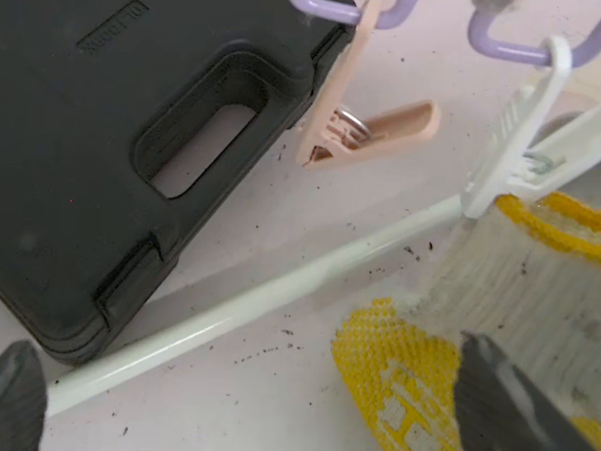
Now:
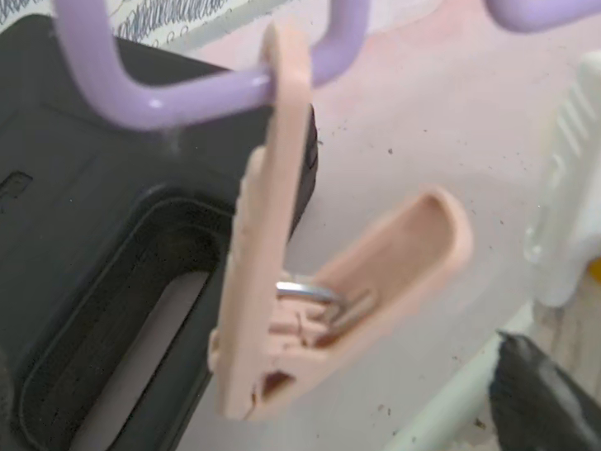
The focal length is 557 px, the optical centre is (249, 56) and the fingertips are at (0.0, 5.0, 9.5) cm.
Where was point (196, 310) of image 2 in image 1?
[249, 129]
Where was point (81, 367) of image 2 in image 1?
[164, 144]
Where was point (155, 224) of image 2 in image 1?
[228, 65]
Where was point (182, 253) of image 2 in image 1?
[237, 90]
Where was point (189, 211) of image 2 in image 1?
[253, 63]
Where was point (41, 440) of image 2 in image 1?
[142, 178]
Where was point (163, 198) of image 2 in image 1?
[240, 49]
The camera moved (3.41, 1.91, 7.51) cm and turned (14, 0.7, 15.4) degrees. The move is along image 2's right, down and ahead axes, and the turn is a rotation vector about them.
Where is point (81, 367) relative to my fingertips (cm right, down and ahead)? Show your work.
Same point in image 1: (164, 144)
Lens distortion: small
With the camera's turn undone = (164, 144) rotated by (-14, -0.7, -15.4) degrees = (198, 314)
Shift in x = 198 − 81 = 117 px
Pixels from centre = 198 − 249 = -51 px
Depth = (focal length × move right − pixels from centre × move ahead) / shift = (557 × 3.41 − (-51) × 7.51) / 117 = (1899.37 − (-383.01)) / 117 = 2282.38 / 117 = 19.5 cm
Right of the camera ≈ -5.9 cm
Down from the camera ≈ 10.2 cm
From the fingertips = (right, down, depth) − fingertips = (-5.9, 10.2, 19.5) − (0.0, 5.0, 9.5) = (-5.9, 5.2, 10.0) cm
Between the fingers? no
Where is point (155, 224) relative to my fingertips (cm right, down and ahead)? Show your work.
Same point in image 1: (228, 65)
Lens distortion: small
With the camera's turn undone = (228, 65) rotated by (-14, -0.7, -15.4) degrees = (242, 209)
Shift in x = 242 − 155 = 87 px
Pixels from centre = 242 − 249 = -7 px
Depth = (focal length × move right − pixels from centre × move ahead) / shift = (557 × 3.41 − (-7) × 7.51) / 87 = (1899.37 − (-52.57)) / 87 = 1951.94 / 87 = 22.4 cm
Right of the camera ≈ -3.8 cm
Down from the camera ≈ 6.3 cm
From the fingertips = (right, down, depth) − fingertips = (-3.8, 6.3, 22.4) − (0.0, 5.0, 9.5) = (-3.8, 1.3, 12.9) cm
Between the fingers? no
